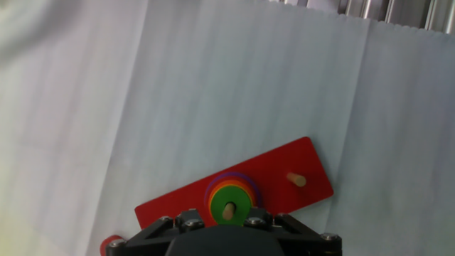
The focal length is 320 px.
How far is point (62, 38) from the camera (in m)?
0.332
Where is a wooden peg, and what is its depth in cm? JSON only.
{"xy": [296, 178], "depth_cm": 24.1}
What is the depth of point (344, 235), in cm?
30.2
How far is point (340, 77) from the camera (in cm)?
31.4
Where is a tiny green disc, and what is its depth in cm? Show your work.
Position in the image: (229, 194)
Edges: (210, 204), (251, 206)
Size in pixels = √((251 - 210)² + (206 - 204)²) = 41 px
Real size ≈ 3.4 cm
Distance = focal length × real size / size in pixels = 320 × 3.4 / 41 = 26.5 cm
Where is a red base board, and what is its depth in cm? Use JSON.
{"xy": [293, 158], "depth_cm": 29.9}
